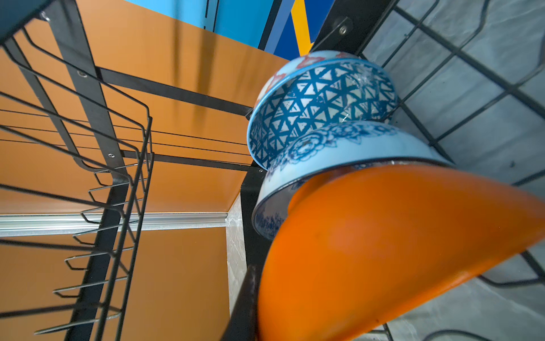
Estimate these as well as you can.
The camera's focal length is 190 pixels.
Distance of pixel (152, 321) relative to pixel (95, 32)?
[A] 135.4 cm [B] 32.0 cm [C] 65.9 cm

[C] 65.9 cm

How far is pixel (90, 261) from pixel (220, 206)?
[A] 52.2 cm [B] 79.0 cm [C] 34.4 cm [D] 22.7 cm

[A] 52.2 cm

Of pixel (90, 261) and pixel (95, 32), which has the smaller depth?
[A] pixel (90, 261) [B] pixel (95, 32)

[A] pixel (90, 261)

how far is pixel (288, 29) from pixel (43, 269) in real life
[A] 218.6 cm [B] 133.4 cm [C] 81.4 cm

[C] 81.4 cm

